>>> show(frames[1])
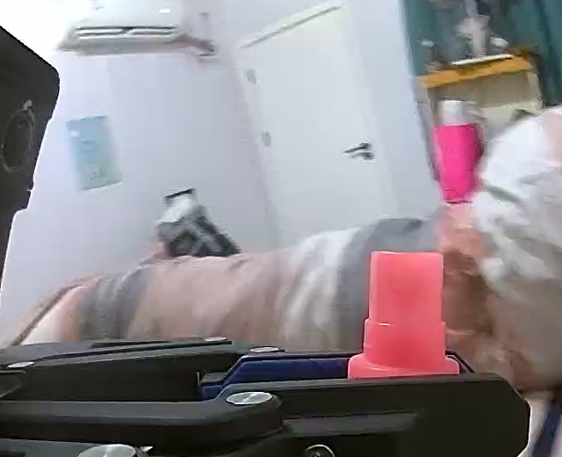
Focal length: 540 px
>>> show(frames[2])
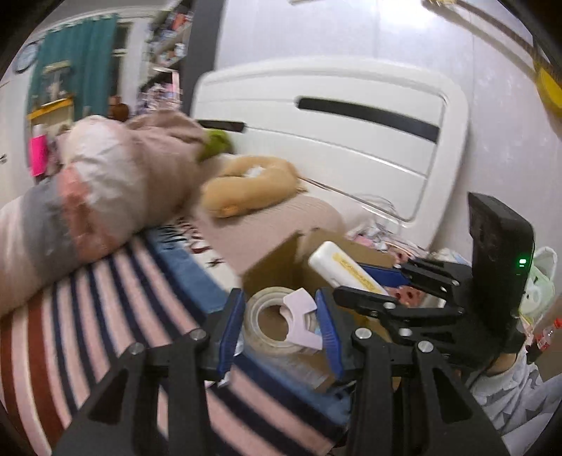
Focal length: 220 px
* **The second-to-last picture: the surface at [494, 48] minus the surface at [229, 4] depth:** -1.141 meters
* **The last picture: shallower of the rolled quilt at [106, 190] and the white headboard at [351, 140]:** the rolled quilt
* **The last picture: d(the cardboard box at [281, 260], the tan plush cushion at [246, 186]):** 0.305 meters
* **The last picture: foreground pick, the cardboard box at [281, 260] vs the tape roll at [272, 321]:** the tape roll
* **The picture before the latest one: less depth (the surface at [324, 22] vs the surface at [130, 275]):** the surface at [130, 275]
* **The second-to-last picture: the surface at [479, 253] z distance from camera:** 0.661 meters
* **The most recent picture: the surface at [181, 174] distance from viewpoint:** 0.558 meters
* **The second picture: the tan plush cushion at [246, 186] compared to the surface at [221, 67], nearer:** the tan plush cushion at [246, 186]
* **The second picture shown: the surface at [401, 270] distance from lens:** 0.176 meters
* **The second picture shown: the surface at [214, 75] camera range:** 0.974 meters
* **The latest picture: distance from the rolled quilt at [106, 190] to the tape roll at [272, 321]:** 0.513 meters
